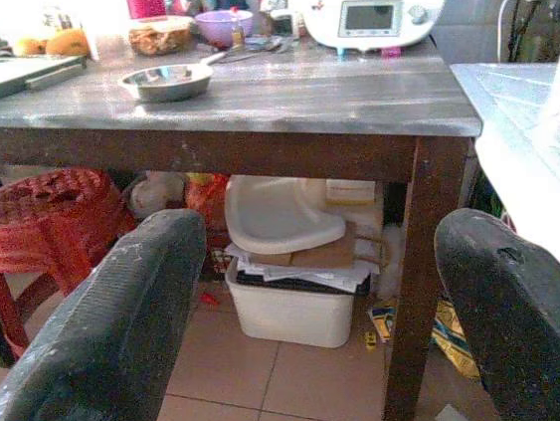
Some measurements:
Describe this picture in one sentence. Two dark gripper fingers frame a view of a cluttered wooden table with various items on top and stored underneath, including a white container and a red plastic stool.
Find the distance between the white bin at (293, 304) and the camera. The depth is 98.1 cm.
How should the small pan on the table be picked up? Grip it by its handle and keep it level so that nothing inside falls out.
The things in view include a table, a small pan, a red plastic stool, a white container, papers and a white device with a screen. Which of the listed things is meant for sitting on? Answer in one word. Stool
